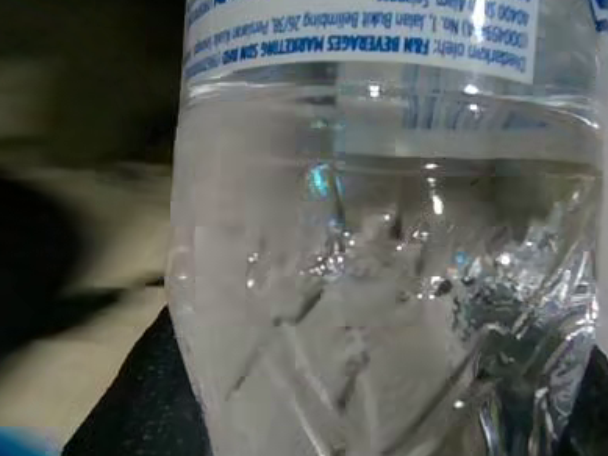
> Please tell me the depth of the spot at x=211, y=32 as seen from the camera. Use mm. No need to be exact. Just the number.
72
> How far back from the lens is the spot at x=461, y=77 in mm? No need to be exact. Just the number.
63
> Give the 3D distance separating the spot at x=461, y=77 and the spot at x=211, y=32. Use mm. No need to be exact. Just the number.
28
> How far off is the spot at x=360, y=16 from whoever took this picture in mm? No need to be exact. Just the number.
63
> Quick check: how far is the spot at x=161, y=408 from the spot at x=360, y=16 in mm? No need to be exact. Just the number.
44
